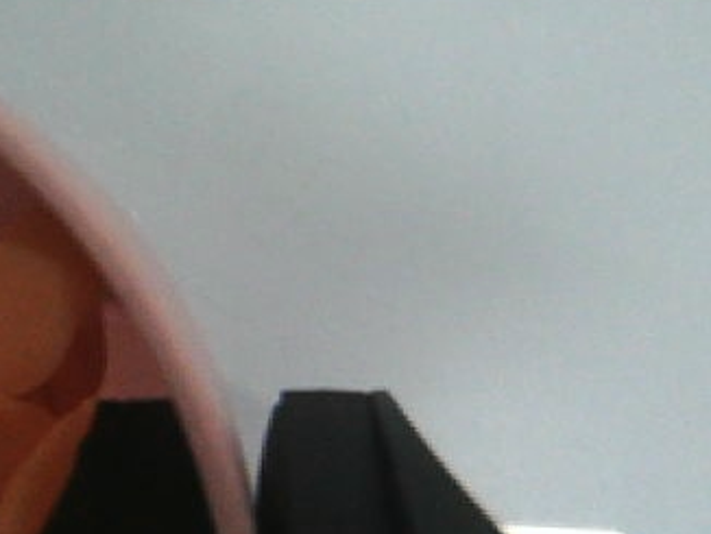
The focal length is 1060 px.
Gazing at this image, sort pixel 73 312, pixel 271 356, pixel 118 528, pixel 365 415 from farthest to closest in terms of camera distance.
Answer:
pixel 271 356, pixel 73 312, pixel 365 415, pixel 118 528

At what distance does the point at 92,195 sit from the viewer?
19.8 cm

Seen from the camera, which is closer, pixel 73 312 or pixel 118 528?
pixel 118 528

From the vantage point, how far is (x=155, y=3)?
0.687ft

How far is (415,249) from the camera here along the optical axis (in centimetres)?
20.8

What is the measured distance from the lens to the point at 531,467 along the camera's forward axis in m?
0.206

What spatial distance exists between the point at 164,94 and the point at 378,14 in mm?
45

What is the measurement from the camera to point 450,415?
0.676ft

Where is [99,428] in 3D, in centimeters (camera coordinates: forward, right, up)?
(10.5, -2.5, -1.6)

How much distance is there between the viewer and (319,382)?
20.6cm

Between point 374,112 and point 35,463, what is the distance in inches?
4.04

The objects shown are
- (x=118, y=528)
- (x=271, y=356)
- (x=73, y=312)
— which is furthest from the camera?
(x=271, y=356)

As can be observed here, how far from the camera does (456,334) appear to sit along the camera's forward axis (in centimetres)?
20.7

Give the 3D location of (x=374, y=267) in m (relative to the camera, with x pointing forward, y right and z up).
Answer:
(0.208, 0.003, 0.000)

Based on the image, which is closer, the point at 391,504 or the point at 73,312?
the point at 391,504

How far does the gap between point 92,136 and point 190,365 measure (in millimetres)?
55

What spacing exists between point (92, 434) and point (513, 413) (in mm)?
117

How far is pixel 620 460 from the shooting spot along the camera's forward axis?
207 mm

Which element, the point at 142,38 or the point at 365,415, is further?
the point at 142,38

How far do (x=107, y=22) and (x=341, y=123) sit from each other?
5.1 centimetres

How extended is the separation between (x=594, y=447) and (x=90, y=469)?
0.423 ft

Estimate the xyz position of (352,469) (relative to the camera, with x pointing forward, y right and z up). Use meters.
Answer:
(0.103, 0.000, -0.019)

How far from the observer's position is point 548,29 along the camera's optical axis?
0.212 m
